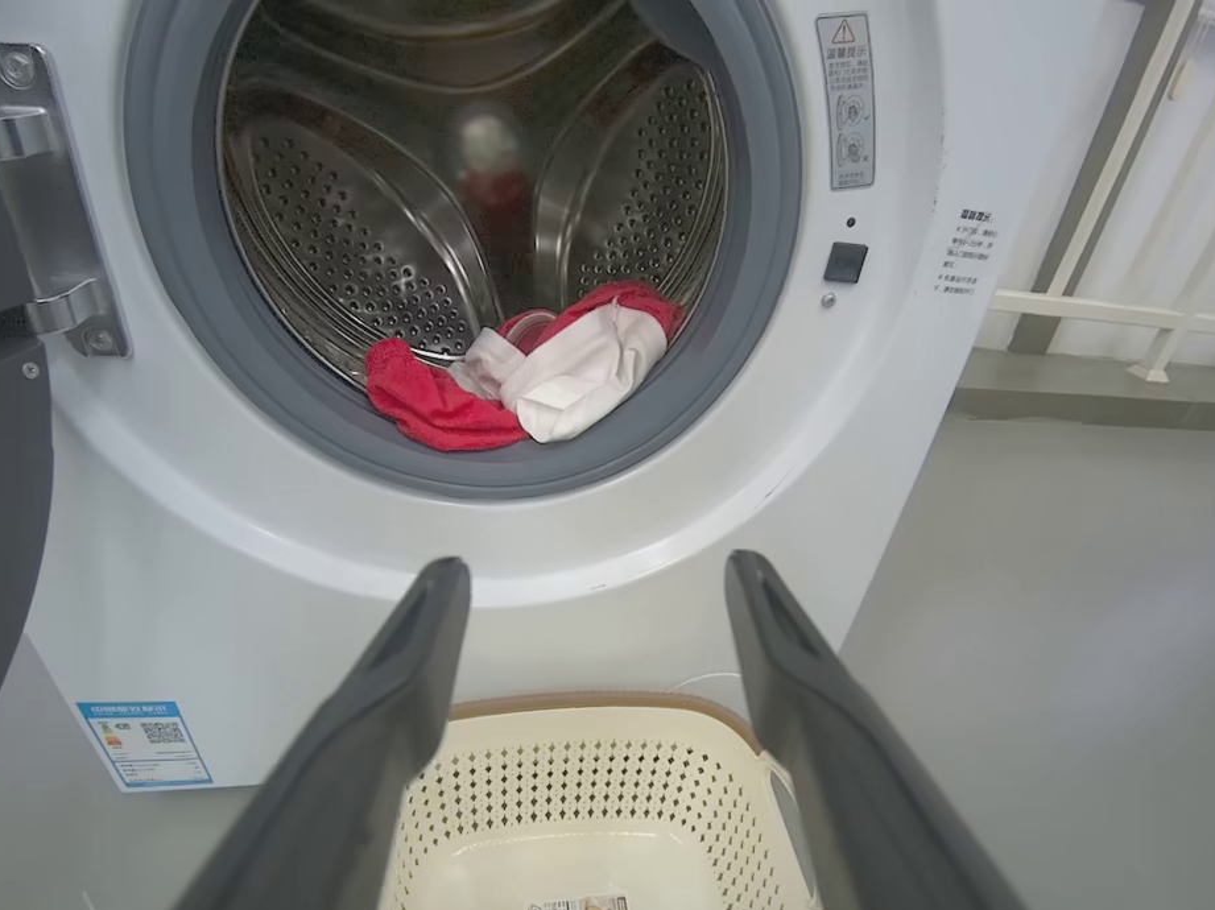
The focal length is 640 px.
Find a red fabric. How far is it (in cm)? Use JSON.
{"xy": [450, 420], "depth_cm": 45.6}
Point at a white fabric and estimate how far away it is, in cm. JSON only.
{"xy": [561, 384], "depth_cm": 47.6}
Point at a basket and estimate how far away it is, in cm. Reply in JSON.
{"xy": [614, 802], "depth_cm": 57.9}
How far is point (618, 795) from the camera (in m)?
0.577
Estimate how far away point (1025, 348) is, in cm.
177.2
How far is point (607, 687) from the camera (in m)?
0.550
